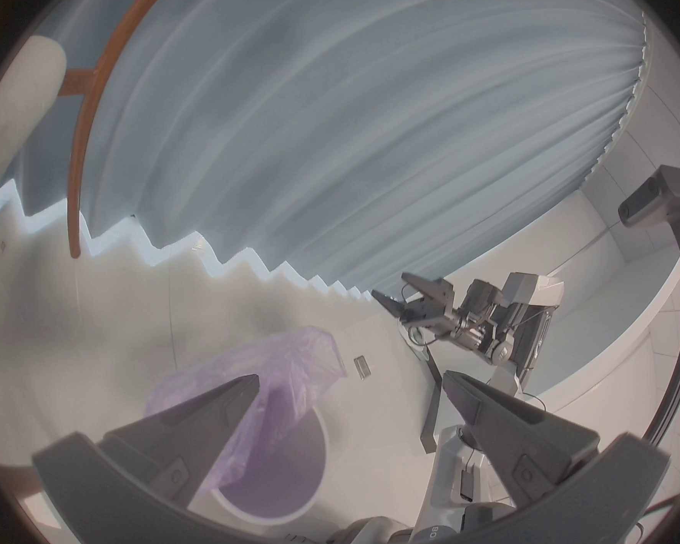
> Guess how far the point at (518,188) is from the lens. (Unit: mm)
820
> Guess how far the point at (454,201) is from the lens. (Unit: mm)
771
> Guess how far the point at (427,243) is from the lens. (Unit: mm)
1073
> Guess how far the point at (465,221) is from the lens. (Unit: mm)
976
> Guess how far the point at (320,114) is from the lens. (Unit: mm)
366
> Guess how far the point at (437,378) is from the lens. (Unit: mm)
1941
